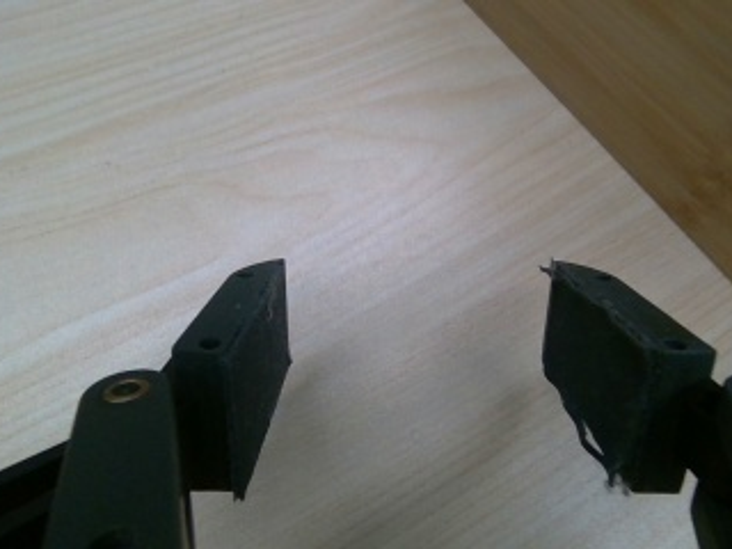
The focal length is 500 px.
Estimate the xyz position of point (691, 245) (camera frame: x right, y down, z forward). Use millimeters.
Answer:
(88, -8, 131)

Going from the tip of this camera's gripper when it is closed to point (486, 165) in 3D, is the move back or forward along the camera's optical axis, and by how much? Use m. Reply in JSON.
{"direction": "forward", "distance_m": 0.030}

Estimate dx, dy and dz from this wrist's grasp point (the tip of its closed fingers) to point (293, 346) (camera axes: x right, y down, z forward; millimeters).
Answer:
(-29, 10, 5)

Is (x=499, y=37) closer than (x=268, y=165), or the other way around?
(x=268, y=165)

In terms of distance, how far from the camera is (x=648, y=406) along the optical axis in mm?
68

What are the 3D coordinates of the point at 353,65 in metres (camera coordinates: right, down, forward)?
(-0.004, -0.068, 0.162)

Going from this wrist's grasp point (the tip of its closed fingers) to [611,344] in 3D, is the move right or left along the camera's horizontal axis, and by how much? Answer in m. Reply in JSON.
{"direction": "right", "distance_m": 0.025}

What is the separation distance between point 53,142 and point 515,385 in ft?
0.48

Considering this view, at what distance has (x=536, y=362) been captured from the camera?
0.381 ft

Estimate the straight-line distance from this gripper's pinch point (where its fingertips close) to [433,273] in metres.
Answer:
0.02

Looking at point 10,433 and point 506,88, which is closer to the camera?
point 10,433

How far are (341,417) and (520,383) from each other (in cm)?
4.2

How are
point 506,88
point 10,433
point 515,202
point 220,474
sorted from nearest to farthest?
point 220,474 → point 10,433 → point 515,202 → point 506,88

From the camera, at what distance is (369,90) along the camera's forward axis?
15.7cm

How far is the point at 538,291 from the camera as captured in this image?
125 mm

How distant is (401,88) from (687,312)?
104 millimetres

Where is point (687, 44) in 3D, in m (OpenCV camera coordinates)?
(0.073, -0.053, 0.111)

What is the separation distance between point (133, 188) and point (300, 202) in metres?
0.05

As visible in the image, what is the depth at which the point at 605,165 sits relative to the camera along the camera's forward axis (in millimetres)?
143

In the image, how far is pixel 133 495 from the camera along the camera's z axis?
0.163ft

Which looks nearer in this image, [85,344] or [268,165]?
[85,344]

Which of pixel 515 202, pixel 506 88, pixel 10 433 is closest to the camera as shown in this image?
pixel 10 433

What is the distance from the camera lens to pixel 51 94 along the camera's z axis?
15.5 centimetres

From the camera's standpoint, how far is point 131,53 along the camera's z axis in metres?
0.16

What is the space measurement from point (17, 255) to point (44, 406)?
4.3 centimetres

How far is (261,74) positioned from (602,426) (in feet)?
0.46

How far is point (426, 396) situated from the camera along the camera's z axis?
0.369ft
